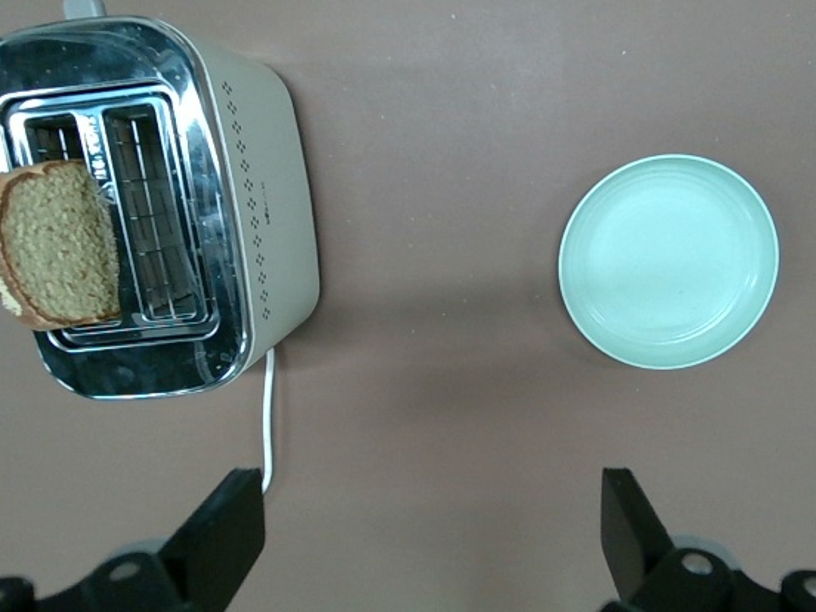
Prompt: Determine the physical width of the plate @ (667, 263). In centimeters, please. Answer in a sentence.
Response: The plate @ (667, 263) is approximately 19.8 centimetres in width.

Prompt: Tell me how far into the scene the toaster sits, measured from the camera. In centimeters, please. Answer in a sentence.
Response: Measured from the camera, the toaster is 35.7 centimetres away.

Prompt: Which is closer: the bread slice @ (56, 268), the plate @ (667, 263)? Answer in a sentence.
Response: The nearer to the camera, of the bread slice @ (56, 268) and the plate @ (667, 263), is the bread slice.

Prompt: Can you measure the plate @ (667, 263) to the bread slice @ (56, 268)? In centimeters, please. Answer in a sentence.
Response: The plate @ (667, 263) and the bread slice @ (56, 268) sit about 48.1 centimetres from each other.

